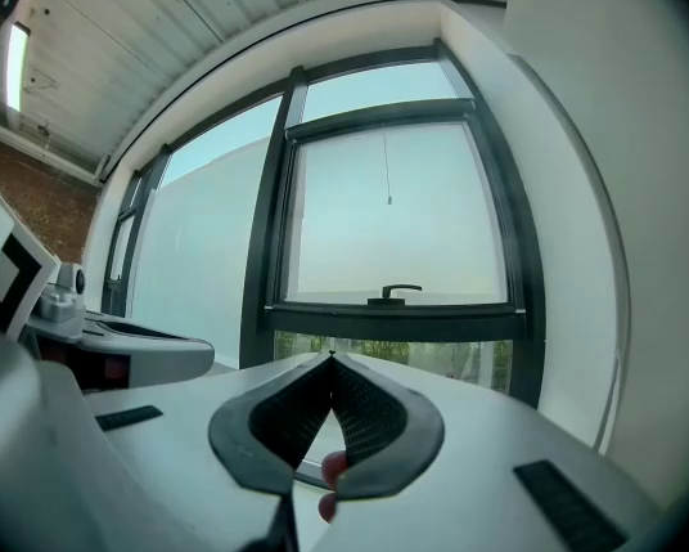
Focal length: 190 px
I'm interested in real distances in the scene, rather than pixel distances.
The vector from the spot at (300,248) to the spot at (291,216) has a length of 0.14 meters.
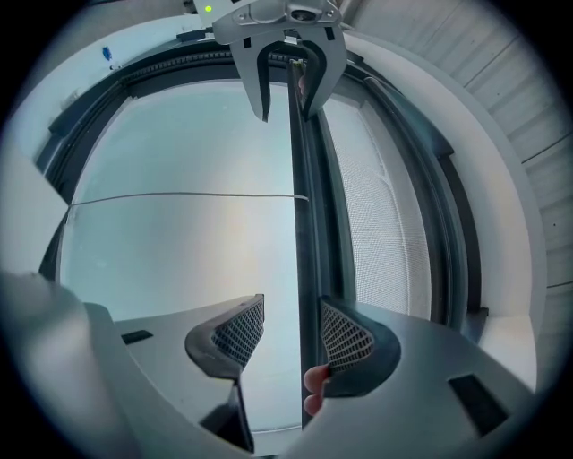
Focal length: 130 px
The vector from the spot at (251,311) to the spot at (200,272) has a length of 0.09 meters.
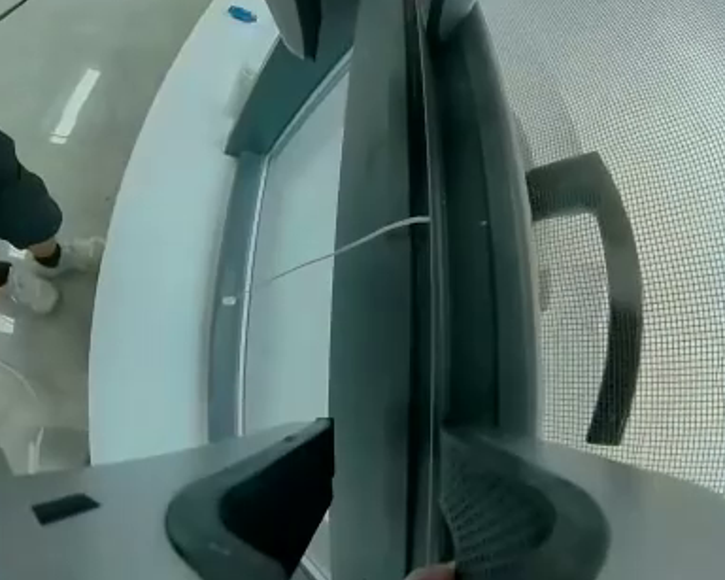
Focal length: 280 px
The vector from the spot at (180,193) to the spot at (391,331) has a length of 0.71 meters.
